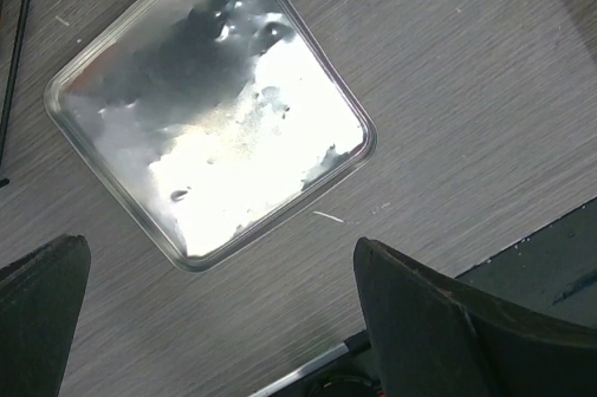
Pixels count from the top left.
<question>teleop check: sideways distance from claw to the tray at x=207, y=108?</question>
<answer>Left 1.2cm</answer>
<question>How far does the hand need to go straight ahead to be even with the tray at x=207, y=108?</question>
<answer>18.0cm</answer>
